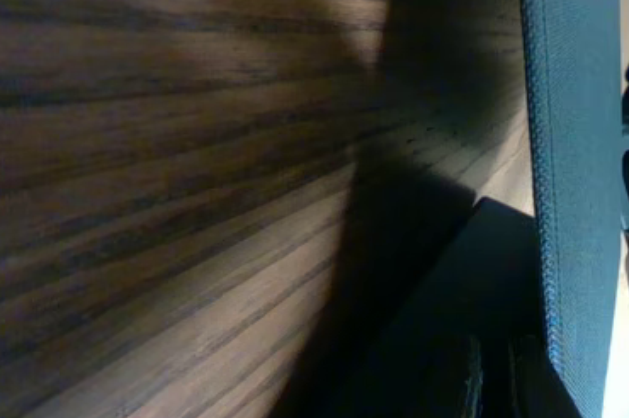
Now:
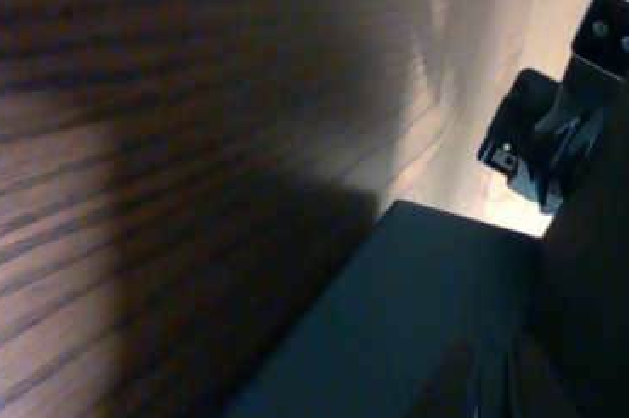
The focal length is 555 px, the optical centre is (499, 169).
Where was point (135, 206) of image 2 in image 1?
[384, 151]
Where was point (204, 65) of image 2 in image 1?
[450, 43]
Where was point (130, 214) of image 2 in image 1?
[381, 158]
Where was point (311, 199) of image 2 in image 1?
[446, 182]
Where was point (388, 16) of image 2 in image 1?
hidden
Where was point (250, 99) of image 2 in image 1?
[455, 80]
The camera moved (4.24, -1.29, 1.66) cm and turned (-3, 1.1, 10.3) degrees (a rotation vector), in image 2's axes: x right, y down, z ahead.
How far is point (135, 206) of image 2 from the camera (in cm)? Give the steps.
Match in image 1: (384, 151)
Lens distortion: small
Without the rotation = (384, 151) rotated by (3, -1.1, -10.3) degrees = (369, 144)
Shift in x = 369 - 135 = 234 px
Pixels from centre = 369 - 499 = -130 px
Depth = (focal length · move right - pixels from centre · move ahead) / shift = (555 · 4.24 - (-130) · 1.66) / 234 = (2353.2 - (-215.8)) / 234 = 2569 / 234 = 11.0 cm
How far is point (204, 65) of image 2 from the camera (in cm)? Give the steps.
Match in image 1: (450, 43)
Lens distortion: small
Without the rotation = (450, 43) rotated by (3, -1.1, -10.3) degrees = (414, 24)
Shift in x = 414 - 204 = 210 px
Pixels from centre = 414 - 499 = -85 px
Depth = (focal length · move right - pixels from centre · move ahead) / shift = (555 · 4.24 - (-85) · 1.66) / 210 = (2353.2 - (-141.1)) / 210 = 2494.3 / 210 = 11.9 cm
